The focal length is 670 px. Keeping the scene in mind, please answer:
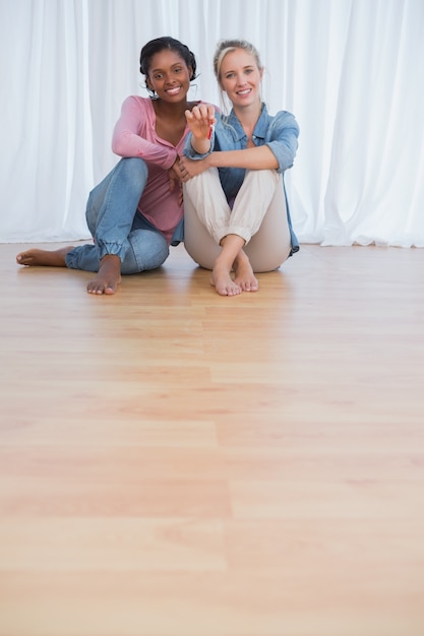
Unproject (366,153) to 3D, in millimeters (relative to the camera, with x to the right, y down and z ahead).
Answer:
(779, -827, 3373)

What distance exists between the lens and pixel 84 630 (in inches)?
20.9

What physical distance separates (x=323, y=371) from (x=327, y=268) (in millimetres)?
1327

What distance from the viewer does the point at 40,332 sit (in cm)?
145

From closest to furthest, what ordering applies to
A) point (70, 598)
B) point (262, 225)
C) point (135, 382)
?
point (70, 598), point (135, 382), point (262, 225)

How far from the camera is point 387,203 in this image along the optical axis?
3426 millimetres

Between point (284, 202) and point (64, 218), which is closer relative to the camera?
point (284, 202)

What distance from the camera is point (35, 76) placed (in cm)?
327

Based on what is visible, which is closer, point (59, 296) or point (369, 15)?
point (59, 296)

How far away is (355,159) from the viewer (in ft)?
11.1

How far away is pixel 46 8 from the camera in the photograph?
3236 millimetres

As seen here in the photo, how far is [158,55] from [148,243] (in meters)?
0.57

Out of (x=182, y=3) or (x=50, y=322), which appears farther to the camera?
(x=182, y=3)

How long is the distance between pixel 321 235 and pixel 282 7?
112 cm

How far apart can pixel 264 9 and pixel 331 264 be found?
147 centimetres

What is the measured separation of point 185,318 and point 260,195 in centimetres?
58

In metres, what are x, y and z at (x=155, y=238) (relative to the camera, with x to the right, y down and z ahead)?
(-0.18, -0.26, 2.17)

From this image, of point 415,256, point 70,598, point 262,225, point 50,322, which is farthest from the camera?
point 415,256

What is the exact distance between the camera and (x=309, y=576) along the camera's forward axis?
0.60 meters

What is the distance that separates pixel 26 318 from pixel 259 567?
1.10m

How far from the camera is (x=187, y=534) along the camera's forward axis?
66 cm

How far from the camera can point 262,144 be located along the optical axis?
7.07 feet

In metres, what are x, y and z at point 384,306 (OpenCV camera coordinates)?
(0.46, -0.03, 1.78)
